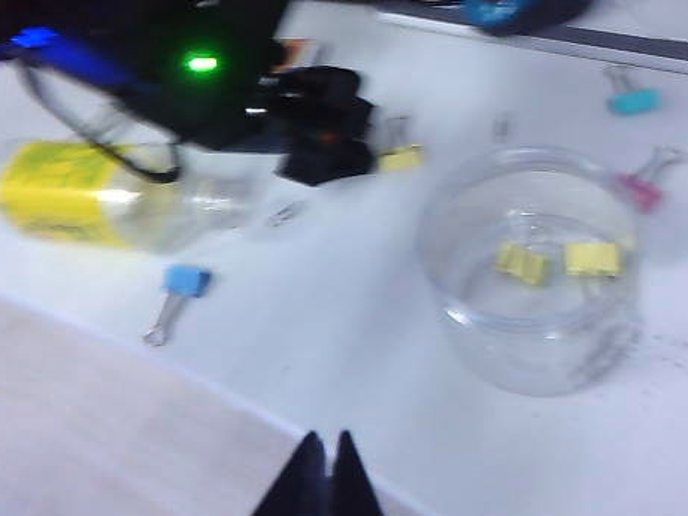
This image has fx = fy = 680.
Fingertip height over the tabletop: 22.1 cm
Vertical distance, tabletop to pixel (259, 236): 0.0 cm
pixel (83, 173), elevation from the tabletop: 5.8 cm
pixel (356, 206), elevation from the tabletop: 0.0 cm
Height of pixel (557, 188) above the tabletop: 4.1 cm
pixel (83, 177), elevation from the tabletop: 5.7 cm
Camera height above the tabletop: 31.4 cm
